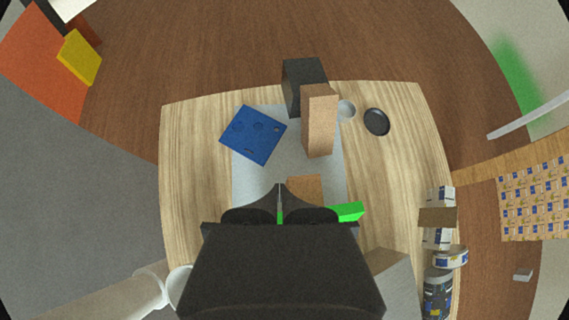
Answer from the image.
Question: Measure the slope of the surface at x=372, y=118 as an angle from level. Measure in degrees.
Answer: 0 deg

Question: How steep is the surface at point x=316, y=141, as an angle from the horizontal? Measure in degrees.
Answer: 57 deg

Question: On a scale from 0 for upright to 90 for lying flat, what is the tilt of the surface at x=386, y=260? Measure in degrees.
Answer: 0 deg

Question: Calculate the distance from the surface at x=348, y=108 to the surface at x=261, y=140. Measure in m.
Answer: 0.191 metres

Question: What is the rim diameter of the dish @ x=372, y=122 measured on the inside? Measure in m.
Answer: 0.064 metres

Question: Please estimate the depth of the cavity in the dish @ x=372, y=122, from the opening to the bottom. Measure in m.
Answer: 0.008 metres

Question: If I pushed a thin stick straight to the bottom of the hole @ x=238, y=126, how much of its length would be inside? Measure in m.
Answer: 0.005 metres

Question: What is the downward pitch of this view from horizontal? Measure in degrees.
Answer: 75 deg

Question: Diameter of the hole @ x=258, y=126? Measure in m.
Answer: 0.019 metres

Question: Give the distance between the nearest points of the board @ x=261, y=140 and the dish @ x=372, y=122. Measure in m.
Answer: 0.157 metres

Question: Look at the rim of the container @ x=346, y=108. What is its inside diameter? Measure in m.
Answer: 0.040 metres

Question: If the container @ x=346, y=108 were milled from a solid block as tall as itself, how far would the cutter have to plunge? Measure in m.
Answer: 0.018 metres

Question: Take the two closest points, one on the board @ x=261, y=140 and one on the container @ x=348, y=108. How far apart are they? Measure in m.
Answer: 0.099 metres

